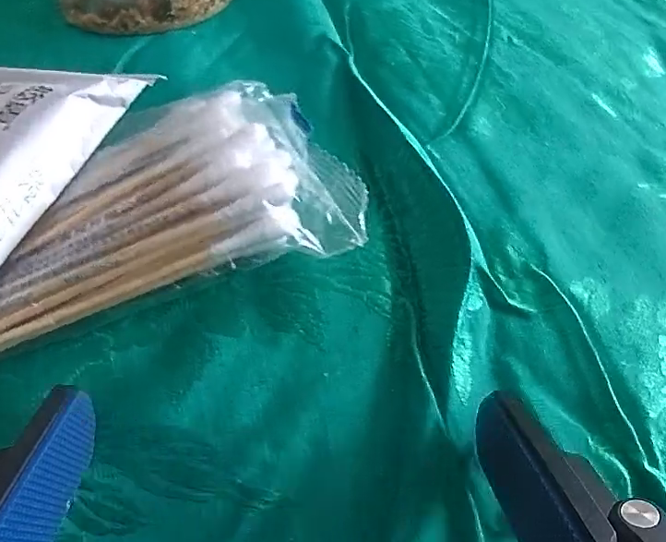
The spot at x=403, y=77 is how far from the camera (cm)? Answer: ~19.7 centimetres
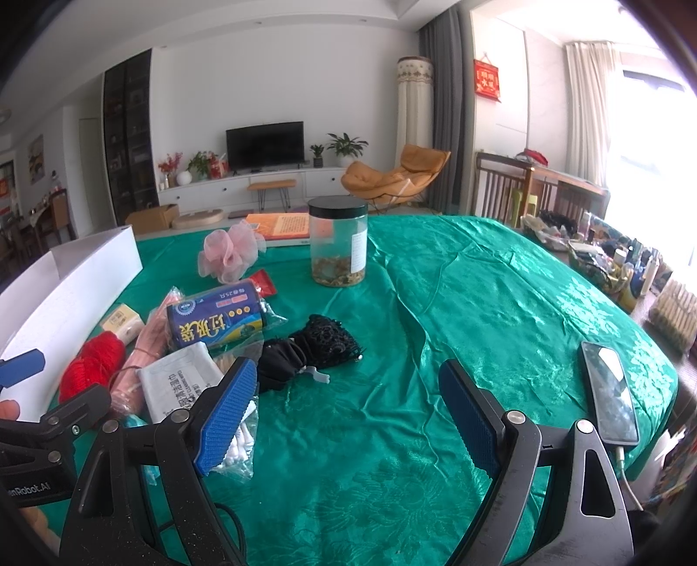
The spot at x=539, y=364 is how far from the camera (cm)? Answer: ~23.4 centimetres
